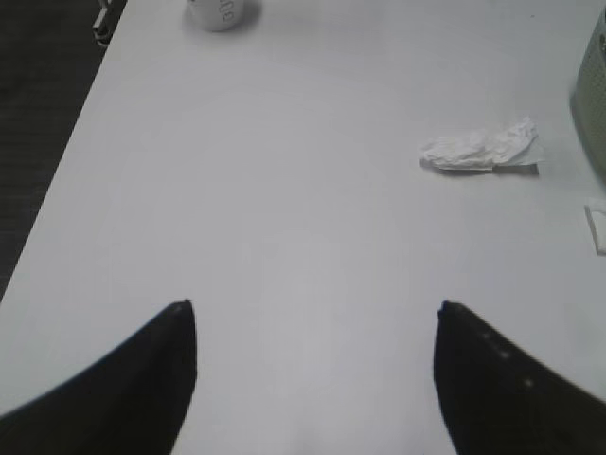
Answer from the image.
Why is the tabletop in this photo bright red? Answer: The tabletop isn't red; it's a plain white or pale grey.
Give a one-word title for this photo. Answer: Tabletop
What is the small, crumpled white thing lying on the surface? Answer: A crumpled tissue or wrapper
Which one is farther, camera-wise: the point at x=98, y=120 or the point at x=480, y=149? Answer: The point at x=98, y=120
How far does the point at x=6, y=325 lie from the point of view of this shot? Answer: 36.6 cm
